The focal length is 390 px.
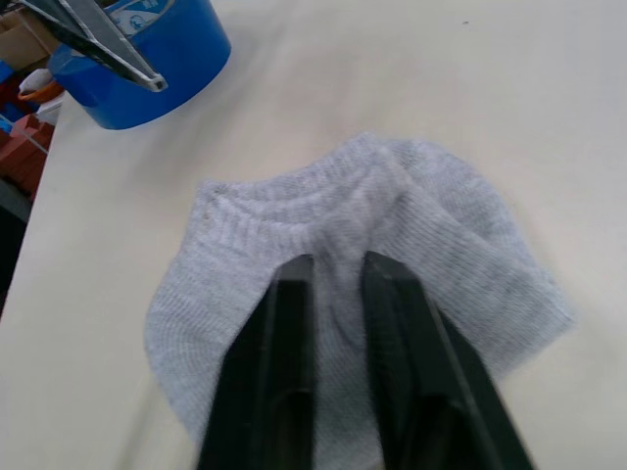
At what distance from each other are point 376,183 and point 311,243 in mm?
25

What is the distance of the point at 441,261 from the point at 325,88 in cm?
13.6

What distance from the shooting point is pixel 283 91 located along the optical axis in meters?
0.21

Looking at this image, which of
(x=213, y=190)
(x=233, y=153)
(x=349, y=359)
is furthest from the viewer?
(x=233, y=153)

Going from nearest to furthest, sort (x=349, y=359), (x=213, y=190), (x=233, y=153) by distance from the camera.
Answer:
(x=349, y=359)
(x=213, y=190)
(x=233, y=153)

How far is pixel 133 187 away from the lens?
21.0 cm

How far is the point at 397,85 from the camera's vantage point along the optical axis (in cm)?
18.2

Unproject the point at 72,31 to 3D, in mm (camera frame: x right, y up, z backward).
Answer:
(-64, 53, -99)

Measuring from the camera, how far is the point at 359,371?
0.283ft

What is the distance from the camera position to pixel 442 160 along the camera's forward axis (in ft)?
0.39

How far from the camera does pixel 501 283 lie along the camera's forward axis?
0.09 m

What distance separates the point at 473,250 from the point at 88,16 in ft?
0.38

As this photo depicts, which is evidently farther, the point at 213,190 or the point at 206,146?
the point at 206,146

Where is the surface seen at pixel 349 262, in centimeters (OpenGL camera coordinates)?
(1.0, -0.8, -10.0)

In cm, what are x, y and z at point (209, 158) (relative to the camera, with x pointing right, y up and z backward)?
(-5.4, 3.9, -19.9)

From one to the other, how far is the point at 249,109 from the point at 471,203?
0.15 meters

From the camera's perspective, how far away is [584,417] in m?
0.08

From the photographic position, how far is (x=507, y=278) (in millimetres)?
87

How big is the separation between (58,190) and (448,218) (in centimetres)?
24.5

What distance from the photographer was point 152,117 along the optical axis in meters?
0.25

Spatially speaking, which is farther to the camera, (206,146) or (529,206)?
(206,146)

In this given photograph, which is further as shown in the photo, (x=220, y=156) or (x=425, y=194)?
(x=220, y=156)

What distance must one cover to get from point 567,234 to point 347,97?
11.9cm
